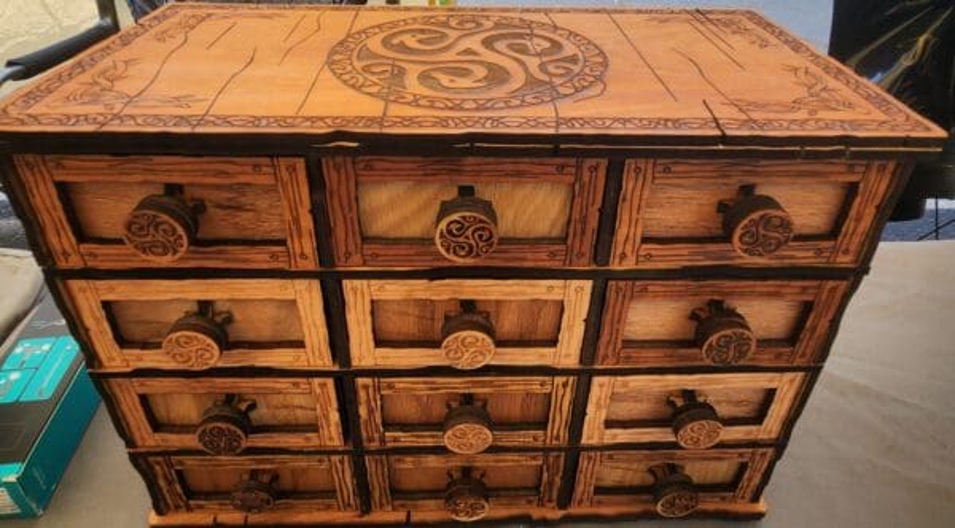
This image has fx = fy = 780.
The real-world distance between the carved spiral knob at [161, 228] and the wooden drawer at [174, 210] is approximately 0.4 inches.
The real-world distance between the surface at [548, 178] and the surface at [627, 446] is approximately 6.4 inches.
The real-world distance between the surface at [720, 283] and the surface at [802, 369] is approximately 2.8 inches.
